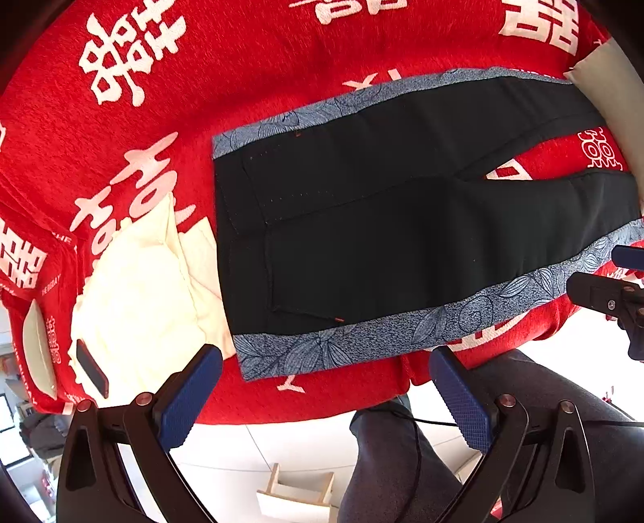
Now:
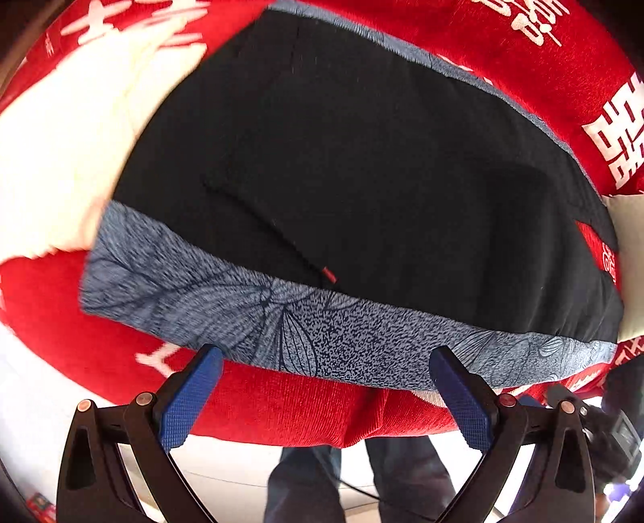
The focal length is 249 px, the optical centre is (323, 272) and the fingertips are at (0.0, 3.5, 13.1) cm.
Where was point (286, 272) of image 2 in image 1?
[321, 326]
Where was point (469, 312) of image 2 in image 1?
[422, 301]
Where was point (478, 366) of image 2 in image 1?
[441, 327]
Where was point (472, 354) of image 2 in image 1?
[432, 323]
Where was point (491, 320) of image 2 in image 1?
[440, 297]
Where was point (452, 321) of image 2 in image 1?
[410, 312]
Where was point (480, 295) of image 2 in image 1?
[427, 285]
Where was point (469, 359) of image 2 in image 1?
[431, 327]
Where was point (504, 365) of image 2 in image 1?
[469, 318]
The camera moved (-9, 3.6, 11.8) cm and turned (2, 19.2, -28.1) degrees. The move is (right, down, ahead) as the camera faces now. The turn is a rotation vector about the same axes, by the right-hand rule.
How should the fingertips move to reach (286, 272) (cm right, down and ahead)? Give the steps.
Same point in image 1: (321, 326)
Lens distortion: small
Corrected for the turn = (321, 326) rotated by (-2, -19.2, 28.1) degrees = (206, 310)
Parallax in x = 206 - 286 = -80 px
Pixels from centre = 206 - 323 = -117 px
Depth = (focal length * move right - pixels from centre * move ahead) / parallax = (249 * (-9) - (-117) * 11.8) / (-80) = (-2241 - (-1380.6)) / (-80) = -860.4 / (-80) = 10.8 cm
Right of the camera = (x - centre x) * depth / focal length = (286 - 323) * 10.8 / 249 = -1.6 cm
Down from the camera = (y - centre y) * depth / focal length = (272 - 272) * 10.8 / 249 = 0.0 cm
Offset = (right, down, depth) - fingertips = (-1.6, 0.0, 10.8) - (0.0, 3.5, 13.1) = (-1.6, -3.5, -2.3) cm
Between the fingers? no
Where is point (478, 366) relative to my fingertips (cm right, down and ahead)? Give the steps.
Same point in image 1: (441, 327)
Lens distortion: too large to triangulate
Depth by eye ~ 12.0 cm
Right of the camera ~ 9.3 cm
Down from the camera ~ 5.6 cm
Offset = (right, down, depth) - fingertips = (9.3, 5.6, 12.0) - (0.0, 3.5, 13.1) = (9.3, 2.1, -1.1) cm
Between the fingers? no
